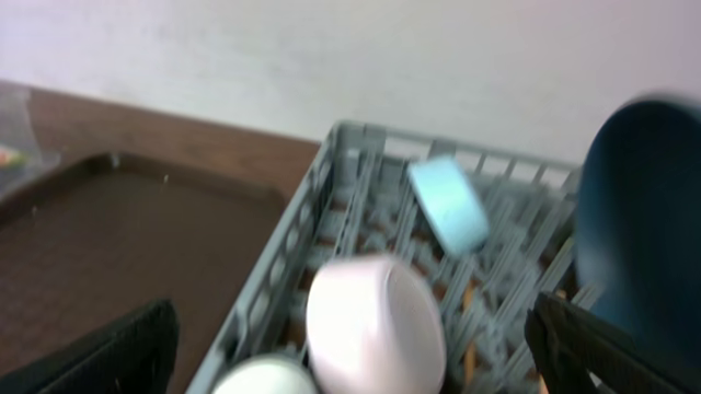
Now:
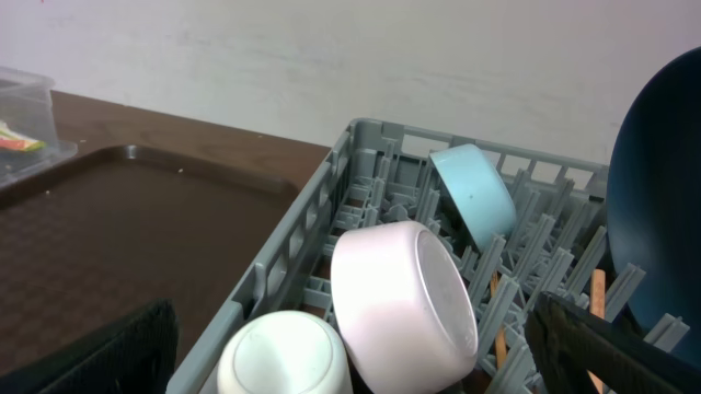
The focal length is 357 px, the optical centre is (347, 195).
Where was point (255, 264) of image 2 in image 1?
[237, 307]
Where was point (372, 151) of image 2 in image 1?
[355, 153]
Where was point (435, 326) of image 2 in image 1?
[400, 366]
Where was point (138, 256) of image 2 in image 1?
[129, 276]
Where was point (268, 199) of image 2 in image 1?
[254, 206]
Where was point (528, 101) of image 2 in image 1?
[511, 97]
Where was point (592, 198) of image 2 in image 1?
[568, 196]
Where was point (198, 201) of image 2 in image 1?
[185, 212]
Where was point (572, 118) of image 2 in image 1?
[553, 114]
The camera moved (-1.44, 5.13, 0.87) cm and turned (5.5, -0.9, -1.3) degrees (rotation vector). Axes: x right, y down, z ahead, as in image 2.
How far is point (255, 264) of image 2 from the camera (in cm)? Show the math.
Match in image 1: (237, 307)
Lens distortion: small
Without the rotation = (237, 307) rotated by (-5.5, 0.9, 1.3) degrees = (236, 343)
Parallax in y = 343 - 264 = 79 px
Pixels from centre = 343 - 195 = 148 px
Depth = (focal length * move down - pixels from centre * move ahead) / parallax = (357 * 5.13 - 148 * 0.87) / 79 = (1831.41 - 128.76) / 79 = 1702.65 / 79 = 21.6 cm
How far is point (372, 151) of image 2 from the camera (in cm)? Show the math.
Match in image 1: (355, 153)
Lens distortion: small
Without the rotation = (355, 153) rotated by (-5.5, 0.9, 1.3) degrees = (361, 188)
Parallax in y = 188 - 151 = 37 px
Pixels from centre = 188 - 195 = -7 px
Depth = (focal length * move down - pixels from centre * move ahead) / parallax = (357 * 5.13 - (-7) * 0.87) / 37 = (1831.41 - (-6.09)) / 37 = 1837.5 / 37 = 49.7 cm
